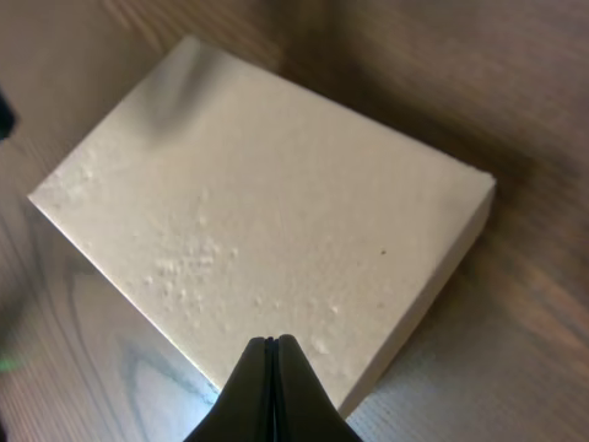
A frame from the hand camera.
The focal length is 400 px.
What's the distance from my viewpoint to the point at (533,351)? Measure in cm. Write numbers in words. Twenty-three centimetres
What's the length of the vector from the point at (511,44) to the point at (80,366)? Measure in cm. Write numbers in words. Forty-two centimetres
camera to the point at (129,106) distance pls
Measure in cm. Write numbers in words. Twenty-four centimetres
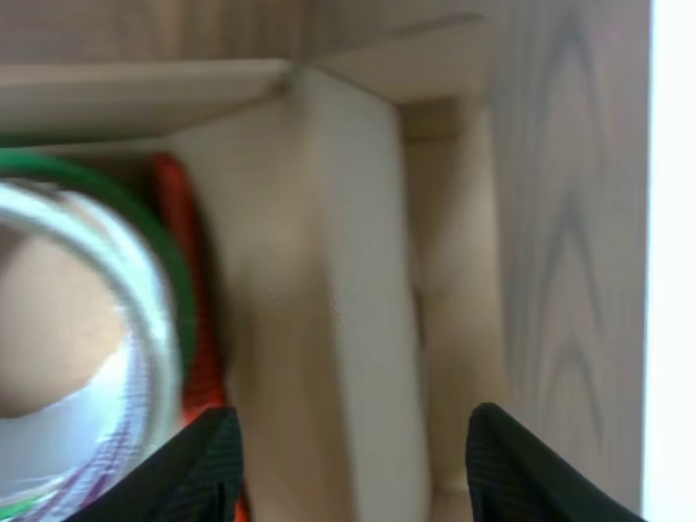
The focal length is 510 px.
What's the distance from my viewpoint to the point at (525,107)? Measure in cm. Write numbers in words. Twenty-nine centimetres
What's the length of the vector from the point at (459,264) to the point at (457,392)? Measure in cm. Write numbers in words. Six centimetres
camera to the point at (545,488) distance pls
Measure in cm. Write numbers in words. Six centimetres
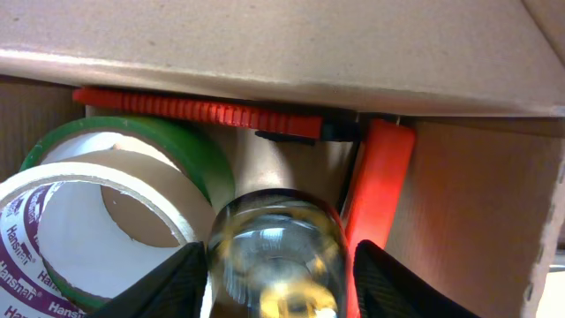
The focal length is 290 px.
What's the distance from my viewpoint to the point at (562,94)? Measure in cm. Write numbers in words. Six centimetres
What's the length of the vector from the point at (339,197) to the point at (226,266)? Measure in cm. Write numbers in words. Ten centimetres
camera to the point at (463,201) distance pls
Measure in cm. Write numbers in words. Ten centimetres
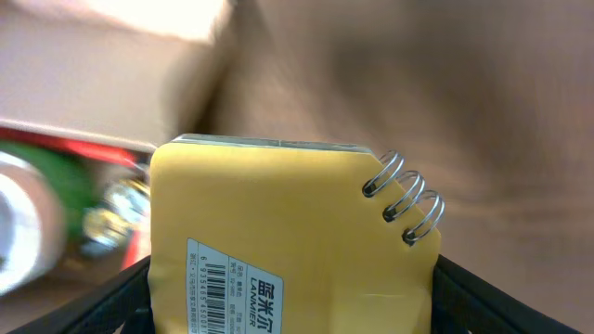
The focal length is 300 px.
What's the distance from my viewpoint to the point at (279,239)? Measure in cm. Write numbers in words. Eight centimetres
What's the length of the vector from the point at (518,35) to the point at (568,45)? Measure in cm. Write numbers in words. Five centimetres
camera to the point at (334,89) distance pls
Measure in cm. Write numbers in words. Twenty-eight centimetres
